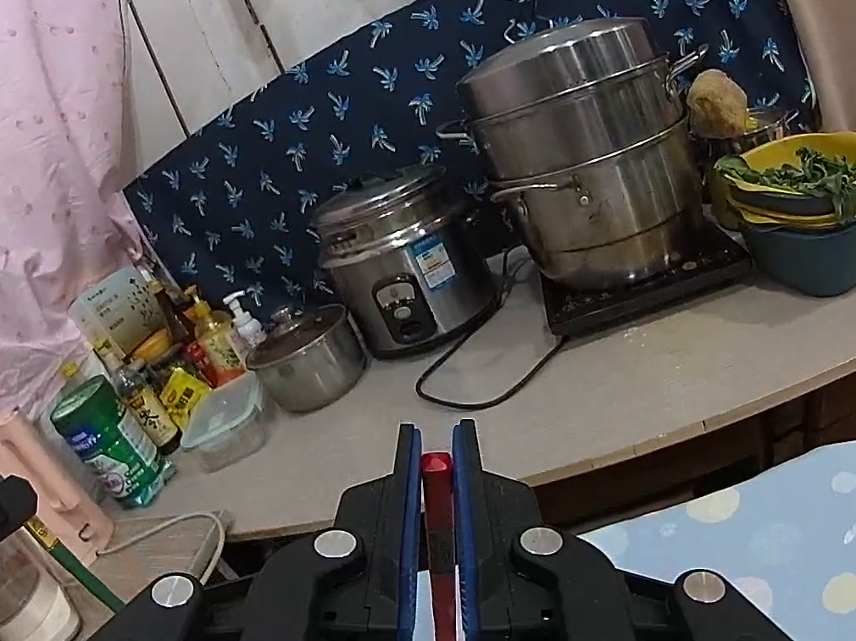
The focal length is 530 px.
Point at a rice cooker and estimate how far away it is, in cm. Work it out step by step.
Position in the image: (408, 272)
Opposite edges: (337, 292), (469, 232)
Apparent span = sqrt((469 - 337)^2 + (292 - 232)^2) = 145 px
True span ≈ 22.2 cm
Depth = focal length * true span / apparent span = 530 * 22.2 / 145 = 81.1 cm
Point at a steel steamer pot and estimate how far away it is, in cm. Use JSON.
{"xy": [578, 123], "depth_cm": 55.0}
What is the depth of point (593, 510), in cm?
53.0
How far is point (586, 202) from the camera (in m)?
0.584
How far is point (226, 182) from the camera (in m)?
1.031
